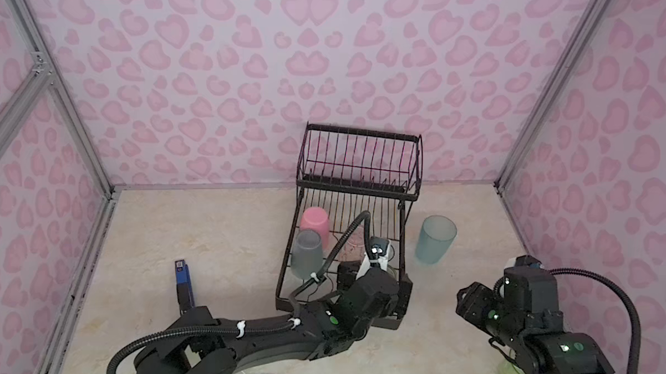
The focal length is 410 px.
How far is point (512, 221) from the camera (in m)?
1.20
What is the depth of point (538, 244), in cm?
111.3
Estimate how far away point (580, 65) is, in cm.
93.9
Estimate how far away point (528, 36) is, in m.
0.93
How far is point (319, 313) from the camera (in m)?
0.64
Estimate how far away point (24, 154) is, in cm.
90.3
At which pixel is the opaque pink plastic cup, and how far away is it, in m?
(316, 218), 0.989 m
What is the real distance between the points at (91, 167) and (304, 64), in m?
0.67
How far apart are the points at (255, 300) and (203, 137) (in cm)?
46.6
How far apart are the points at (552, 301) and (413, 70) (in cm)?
63.7
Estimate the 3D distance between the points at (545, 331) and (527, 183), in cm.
72.9
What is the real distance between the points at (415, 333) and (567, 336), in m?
0.42
